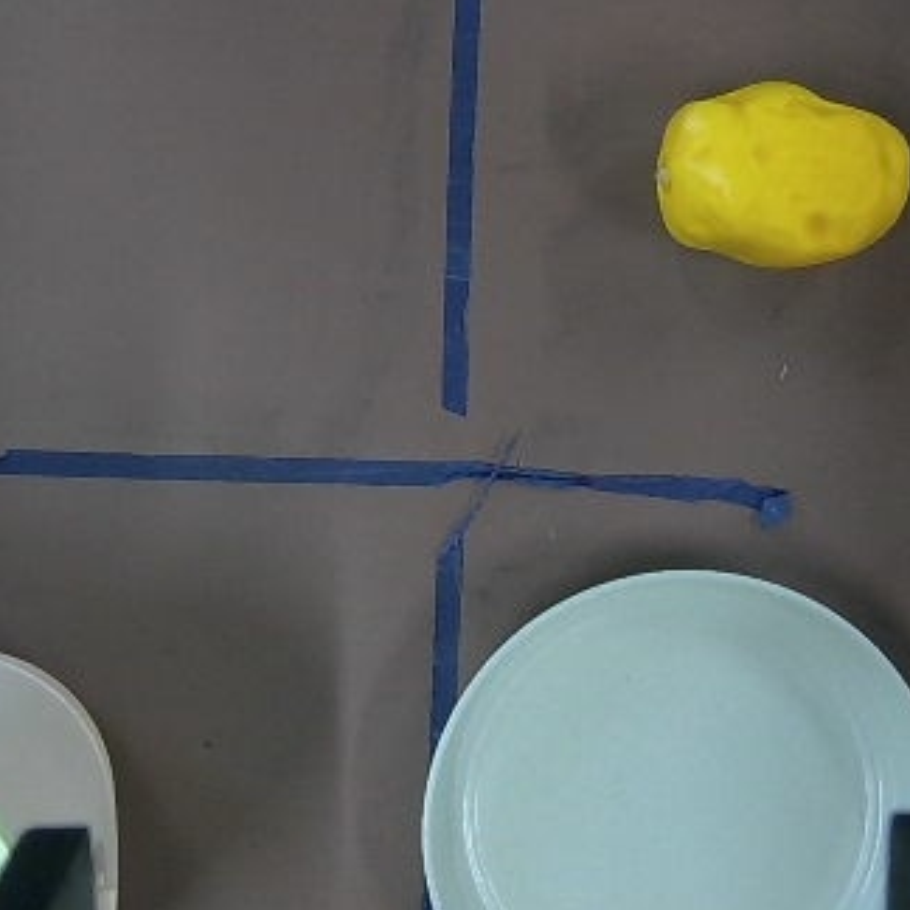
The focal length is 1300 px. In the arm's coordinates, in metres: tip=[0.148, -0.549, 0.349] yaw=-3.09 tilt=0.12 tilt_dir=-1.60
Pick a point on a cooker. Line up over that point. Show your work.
Cooker: at (15, 731)
Going straight down, the gripper lands at: (412, 543)
Gap right in the picture: about -0.133 m
Gap up in the picture: about -0.049 m
Picture right, in the arm's axes = (cos(yaw), sin(yaw)) = (cos(-3.09), sin(-3.09)) = (-0.999, -0.052)
Picture up, in the arm's axes = (-sin(yaw), cos(yaw)) = (0.052, -0.999)
Move = gap right * picture right + gap up * picture up = -0.133 * (-0.999, -0.052) + (-0.049) * (0.052, -0.999) = (0.130, 0.056) m
Target = tip + move = (0.148, -0.549) + (0.130, 0.056) = (0.278, -0.493) m
Length of the move = sqrt(0.130^2 + 0.056^2) = 0.142 m
Lined up before moving (within 0.02 m)? 0.142 >= 0.02, so no
